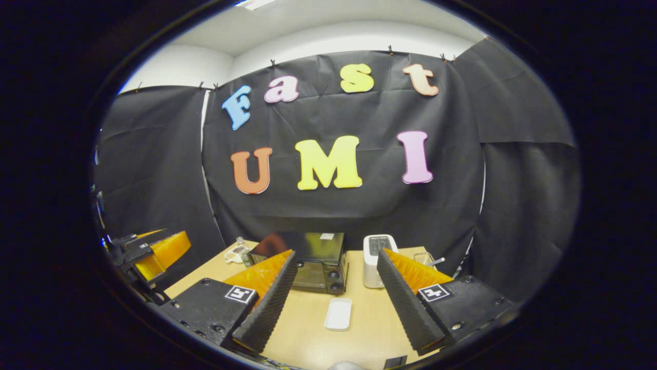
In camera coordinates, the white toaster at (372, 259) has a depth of 0.47 meters.
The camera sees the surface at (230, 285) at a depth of 0.07 meters.
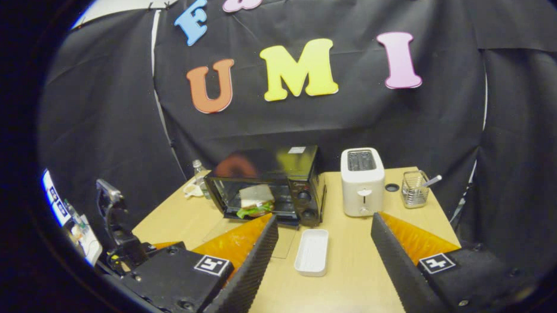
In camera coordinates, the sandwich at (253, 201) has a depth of 0.58 meters.
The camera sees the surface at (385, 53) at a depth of 0.60 meters.
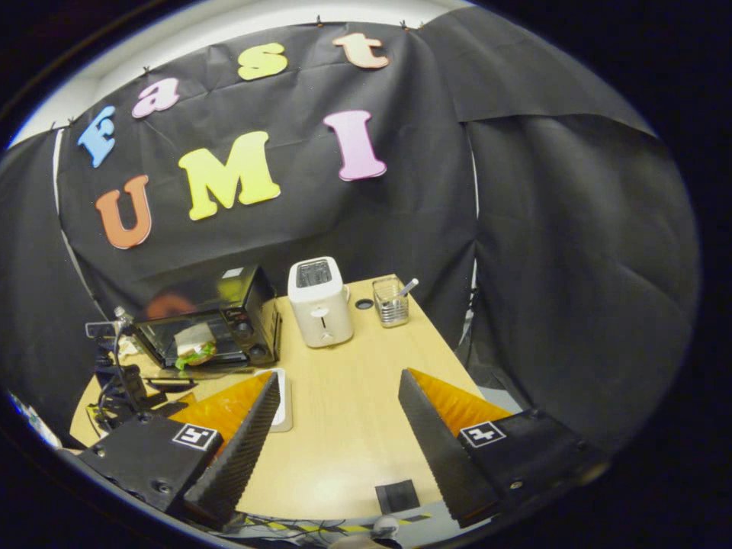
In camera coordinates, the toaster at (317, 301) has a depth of 0.47 meters.
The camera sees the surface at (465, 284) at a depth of 1.03 meters.
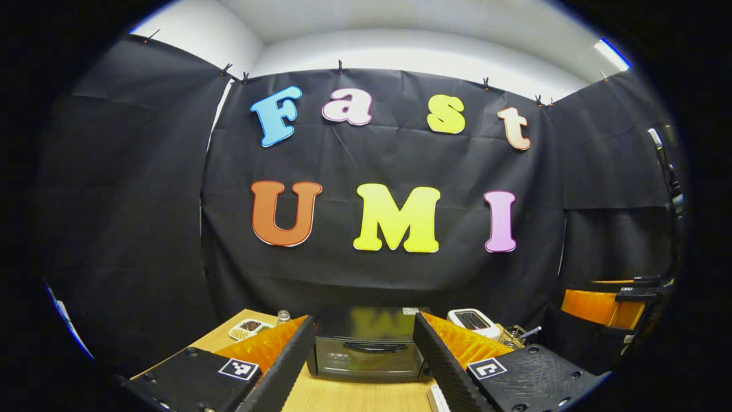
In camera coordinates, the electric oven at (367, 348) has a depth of 0.35 meters.
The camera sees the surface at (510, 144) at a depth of 0.81 meters.
